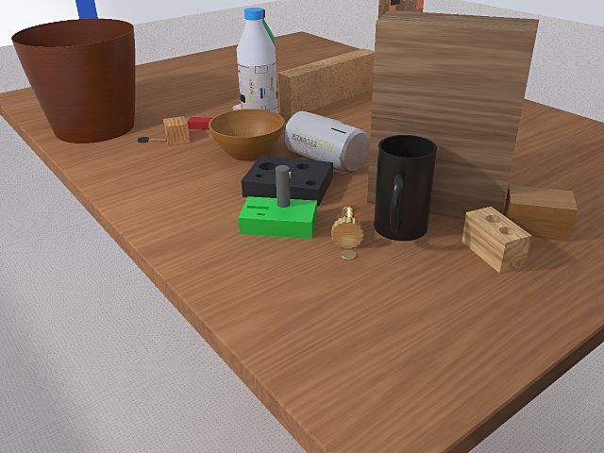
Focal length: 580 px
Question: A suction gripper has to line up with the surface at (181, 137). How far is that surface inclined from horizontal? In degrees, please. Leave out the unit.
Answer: 90

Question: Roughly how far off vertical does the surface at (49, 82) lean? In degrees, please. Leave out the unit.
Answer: 9

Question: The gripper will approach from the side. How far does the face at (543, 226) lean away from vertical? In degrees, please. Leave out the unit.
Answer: 0

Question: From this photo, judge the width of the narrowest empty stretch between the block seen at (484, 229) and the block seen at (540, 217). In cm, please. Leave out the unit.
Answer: 2

